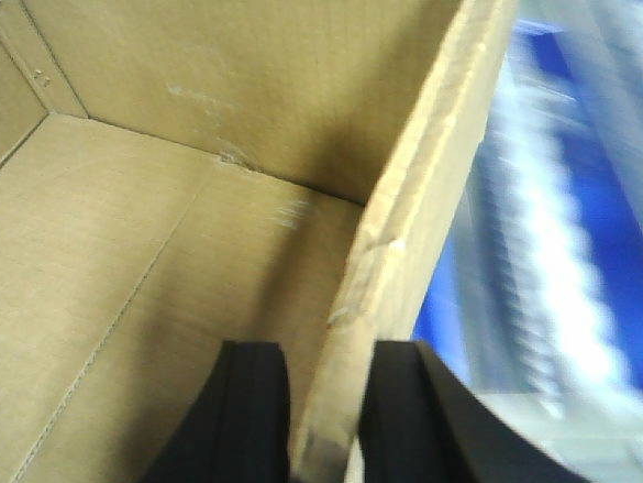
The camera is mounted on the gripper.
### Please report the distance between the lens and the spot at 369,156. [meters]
about 0.302m

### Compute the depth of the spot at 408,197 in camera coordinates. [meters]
about 0.116m

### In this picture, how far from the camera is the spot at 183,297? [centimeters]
about 31.3cm

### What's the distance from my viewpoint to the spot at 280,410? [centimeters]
about 9.2cm

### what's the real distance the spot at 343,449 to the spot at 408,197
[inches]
about 2.1in

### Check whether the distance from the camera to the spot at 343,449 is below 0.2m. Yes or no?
yes

